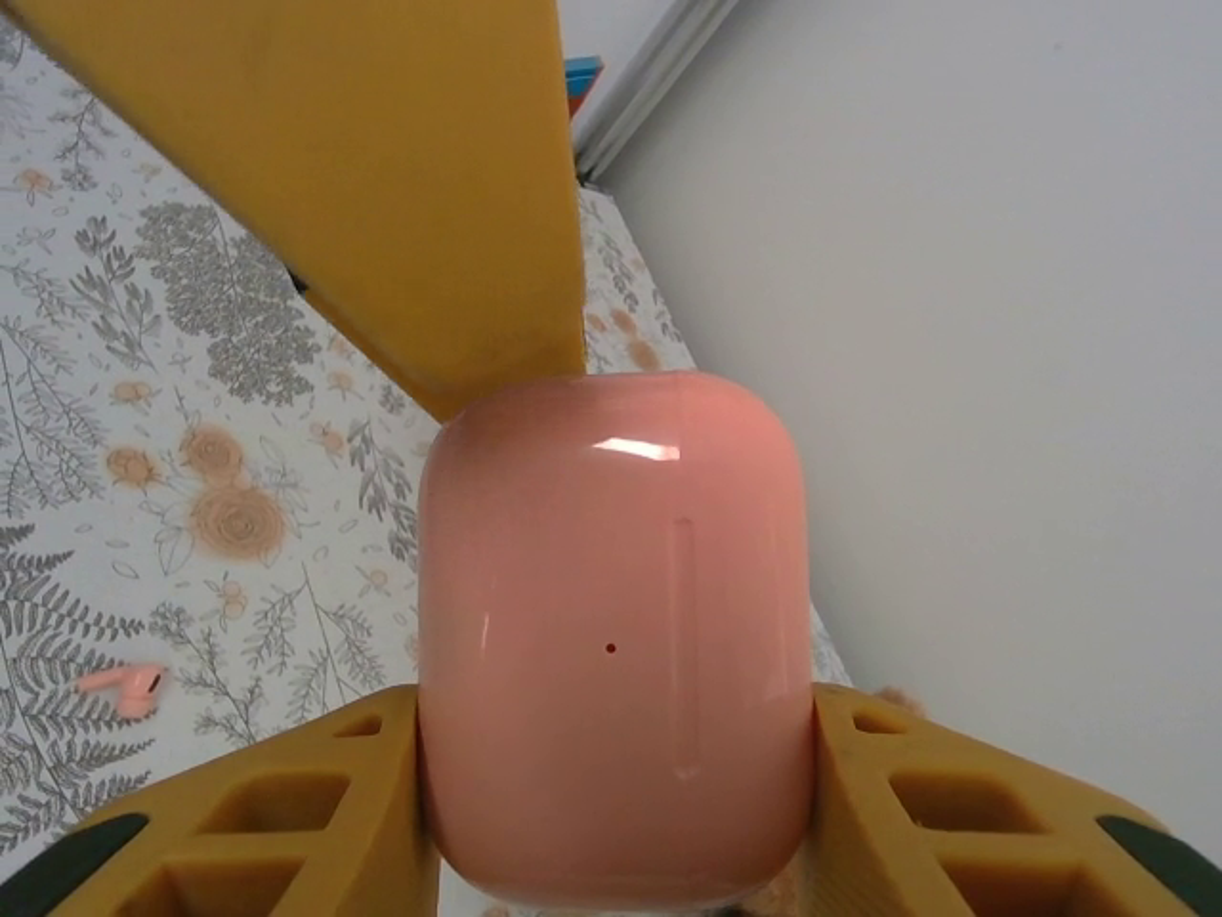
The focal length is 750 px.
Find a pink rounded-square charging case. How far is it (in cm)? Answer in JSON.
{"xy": [617, 711], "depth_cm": 7.7}
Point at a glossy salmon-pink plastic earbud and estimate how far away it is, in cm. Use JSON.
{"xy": [138, 682], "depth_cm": 31.5}
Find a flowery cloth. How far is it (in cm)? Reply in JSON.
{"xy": [210, 463], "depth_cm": 39.6}
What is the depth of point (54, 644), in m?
0.313
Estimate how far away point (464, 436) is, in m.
0.084
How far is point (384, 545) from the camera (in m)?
0.433
